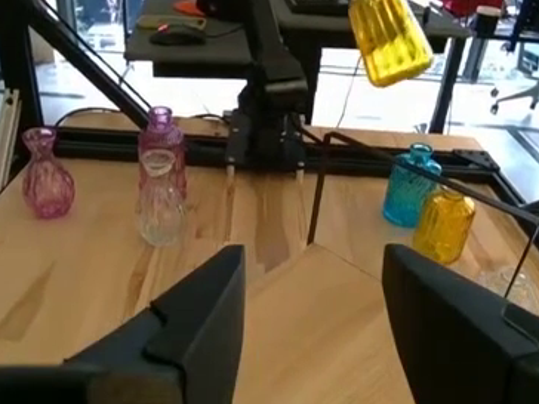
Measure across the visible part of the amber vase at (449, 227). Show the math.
Real size: about 5.8 cm
Edge pixels: (421, 217), (468, 234)
Size in the image = sqrt((468 - 421)^2 + (234 - 217)^2) = 50 px
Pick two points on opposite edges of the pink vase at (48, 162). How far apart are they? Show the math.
Real size: about 11.3 cm
Edge pixels: (48, 129), (48, 218)
Size in the image = 218 - 129 = 89 px
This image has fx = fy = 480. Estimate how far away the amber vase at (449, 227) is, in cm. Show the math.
Depth = focal length * real size / size in the image = 480 * 5.8 / 50 = 55.7 cm
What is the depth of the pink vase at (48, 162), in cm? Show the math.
Depth = focal length * real size / size in the image = 480 * 11.3 / 89 = 60.9 cm
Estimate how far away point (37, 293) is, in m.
0.50
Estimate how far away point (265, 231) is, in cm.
62.7
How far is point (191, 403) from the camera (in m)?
0.06
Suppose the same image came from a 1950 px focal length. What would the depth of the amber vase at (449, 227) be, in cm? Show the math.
Depth = focal length * real size / size in the image = 1950 * 5.8 / 50 = 226.2 cm
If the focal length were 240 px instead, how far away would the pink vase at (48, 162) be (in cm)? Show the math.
Depth = focal length * real size / size in the image = 240 * 11.3 / 89 = 30.5 cm
